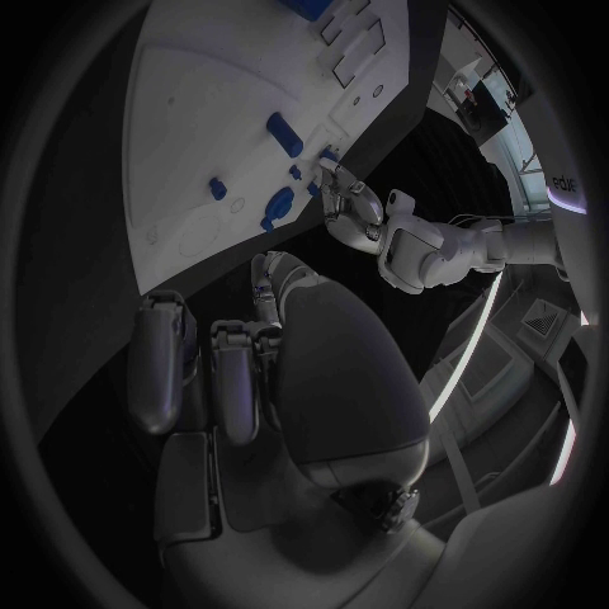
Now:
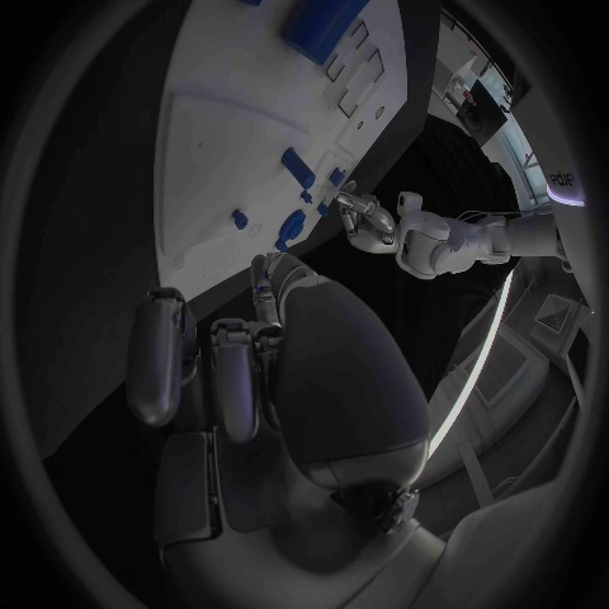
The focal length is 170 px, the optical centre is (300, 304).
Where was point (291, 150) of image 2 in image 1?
[278, 115]
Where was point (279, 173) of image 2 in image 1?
[264, 140]
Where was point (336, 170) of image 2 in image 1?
[329, 147]
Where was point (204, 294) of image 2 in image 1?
[183, 274]
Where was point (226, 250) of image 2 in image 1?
[205, 225]
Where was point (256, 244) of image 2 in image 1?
[240, 221]
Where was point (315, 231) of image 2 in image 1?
[304, 213]
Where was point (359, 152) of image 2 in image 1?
[354, 132]
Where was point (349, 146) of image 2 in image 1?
[344, 123]
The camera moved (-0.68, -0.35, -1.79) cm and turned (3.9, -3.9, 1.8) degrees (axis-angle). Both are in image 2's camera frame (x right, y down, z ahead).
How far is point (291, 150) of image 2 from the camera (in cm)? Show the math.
In image 1: (278, 115)
Lens distortion: too large to triangulate
Estimated depth ≈ 14.5 cm
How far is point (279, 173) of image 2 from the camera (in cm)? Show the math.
In image 1: (264, 140)
Lens distortion: too large to triangulate
Estimated depth ≈ 16.4 cm
